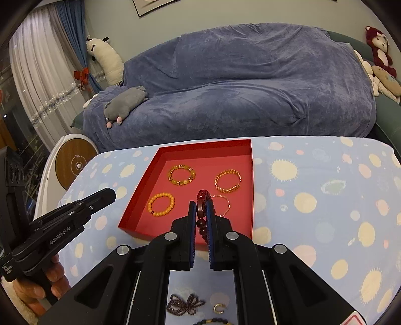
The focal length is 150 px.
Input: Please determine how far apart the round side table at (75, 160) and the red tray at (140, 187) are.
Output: 1037 mm
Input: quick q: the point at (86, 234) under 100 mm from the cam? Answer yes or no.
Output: no
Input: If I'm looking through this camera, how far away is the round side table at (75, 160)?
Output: 920 mm
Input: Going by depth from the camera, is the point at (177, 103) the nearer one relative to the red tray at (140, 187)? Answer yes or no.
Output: no
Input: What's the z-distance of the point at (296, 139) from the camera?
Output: 363 mm
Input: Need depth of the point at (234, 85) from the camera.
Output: 871 mm
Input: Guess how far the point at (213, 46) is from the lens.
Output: 940 mm
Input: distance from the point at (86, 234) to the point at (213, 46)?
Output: 1371 mm
